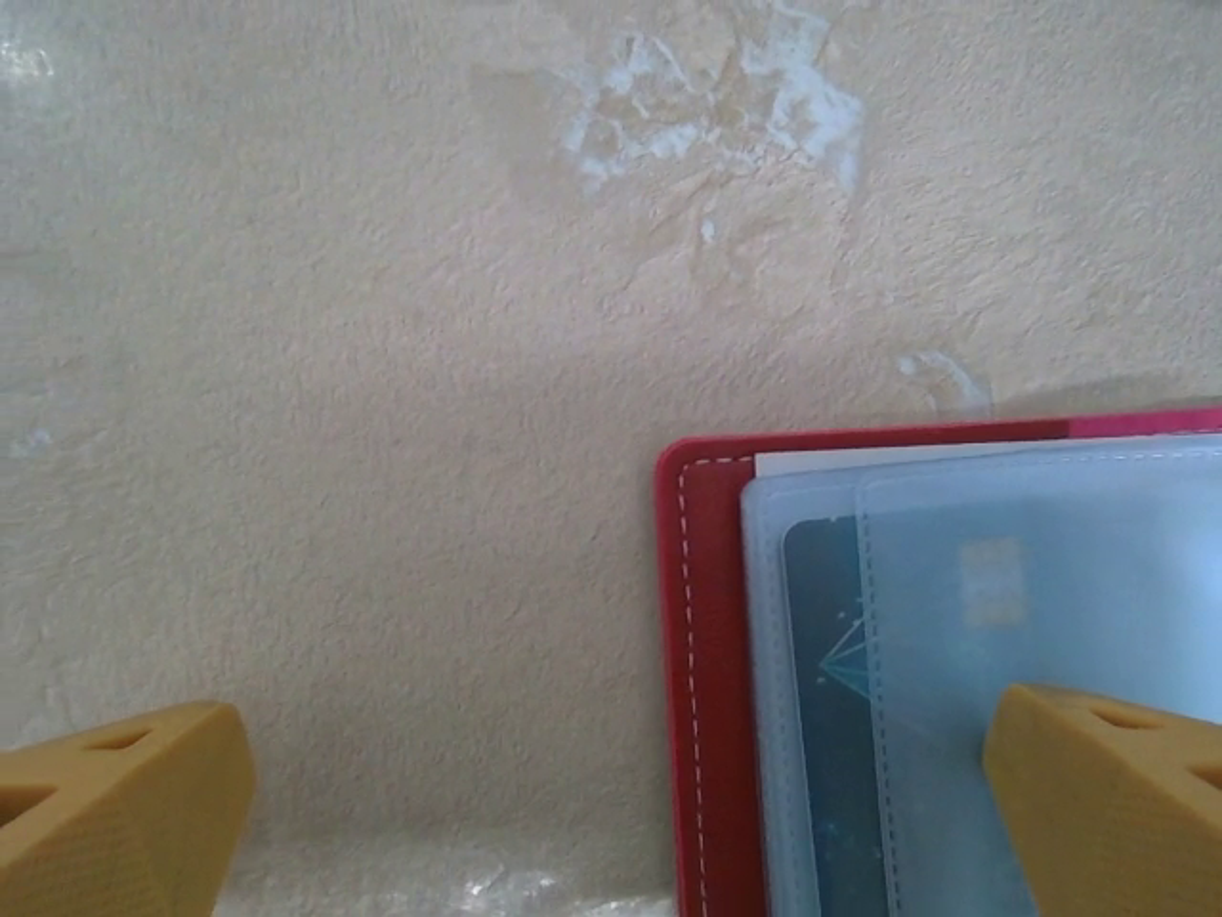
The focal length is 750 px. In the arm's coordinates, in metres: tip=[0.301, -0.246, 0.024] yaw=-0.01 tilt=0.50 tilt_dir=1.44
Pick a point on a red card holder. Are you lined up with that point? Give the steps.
Red card holder: at (707, 669)
Where the gripper would land: (605, 705)
Error right in the picture ≈ 0.014 m
Error up in the picture ≈ 0.006 m
Picture right, in the arm's axes = (cos(yaw), sin(yaw)) = (cos(-0.01), sin(-0.01)) = (1.000, -0.010)
Picture up, in the arm's axes = (-sin(yaw), cos(yaw)) = (0.010, 1.000)
Move = error right × picture right + error up × picture up = 0.014 × (1.000, -0.010) + 0.006 × (0.010, 1.000) = (0.014, 0.006) m
New position = tip + move = (0.301, -0.246) + (0.014, 0.006) = (0.315, -0.240) m
Distance to move = √(0.014² + 0.006²) = 0.015 m
Lined up (within 0.02 m)? 0.015 < 0.02, so yes
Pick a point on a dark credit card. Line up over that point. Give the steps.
Dark credit card: at (831, 726)
Where the gripper would land: (605, 705)
Error right in the picture ≈ 0.028 m
Error up in the picture ≈ 0.000 m
Picture right, in the arm's axes = (cos(yaw), sin(yaw)) = (cos(-0.01), sin(-0.01)) = (1.000, -0.010)
Picture up, in the arm's axes = (-sin(yaw), cos(yaw)) = (0.010, 1.000)
Move = error right × picture right + error up × picture up = 0.028 × (1.000, -0.010) + 0.000 × (0.010, 1.000) = (0.028, 0.000) m
New position = tip + move = (0.301, -0.246) + (0.028, 0.000) = (0.329, -0.246) m
Distance to move = √(0.028² + 0.000²) = 0.028 m
Lined up to begin with (within 0.02 m)? 0.028 ≥ 0.02, so no
